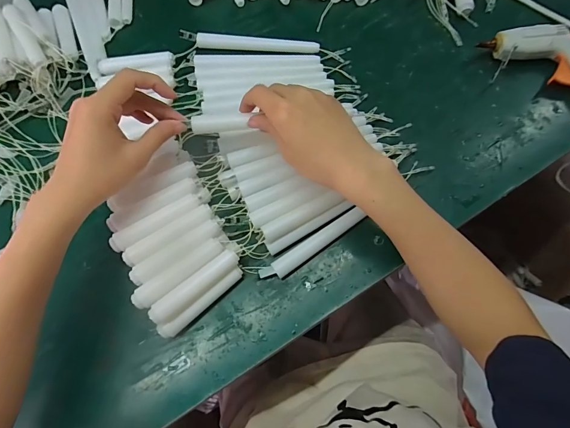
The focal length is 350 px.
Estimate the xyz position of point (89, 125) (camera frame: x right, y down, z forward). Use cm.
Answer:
(-15.1, -6.8, 28.0)

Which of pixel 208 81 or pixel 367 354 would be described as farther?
pixel 367 354

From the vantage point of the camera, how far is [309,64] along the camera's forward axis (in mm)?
413

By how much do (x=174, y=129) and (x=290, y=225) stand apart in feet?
0.454

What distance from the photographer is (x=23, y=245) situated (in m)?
0.271

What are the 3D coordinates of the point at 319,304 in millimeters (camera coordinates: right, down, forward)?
(32, 84, 324)

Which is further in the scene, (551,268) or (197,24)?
(551,268)

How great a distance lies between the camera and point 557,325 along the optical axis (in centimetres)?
64.0

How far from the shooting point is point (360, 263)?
333 millimetres

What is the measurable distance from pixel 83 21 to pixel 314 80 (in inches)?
12.58

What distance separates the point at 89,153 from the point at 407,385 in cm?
44.4

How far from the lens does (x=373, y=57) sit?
41.4 cm

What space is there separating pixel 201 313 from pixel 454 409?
35.8 centimetres

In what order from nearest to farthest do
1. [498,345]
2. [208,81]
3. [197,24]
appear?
[498,345] < [208,81] < [197,24]

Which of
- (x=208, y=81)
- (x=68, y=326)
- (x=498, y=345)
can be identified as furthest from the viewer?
(x=208, y=81)

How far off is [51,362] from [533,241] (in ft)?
3.349

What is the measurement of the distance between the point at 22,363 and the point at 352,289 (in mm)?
271

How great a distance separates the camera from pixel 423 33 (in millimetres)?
415

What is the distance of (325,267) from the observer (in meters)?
0.335

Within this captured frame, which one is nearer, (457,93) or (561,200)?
(457,93)

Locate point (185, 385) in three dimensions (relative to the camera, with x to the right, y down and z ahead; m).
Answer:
(-0.089, 0.155, 0.321)

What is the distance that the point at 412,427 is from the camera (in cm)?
30.4

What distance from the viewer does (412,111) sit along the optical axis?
0.380 metres
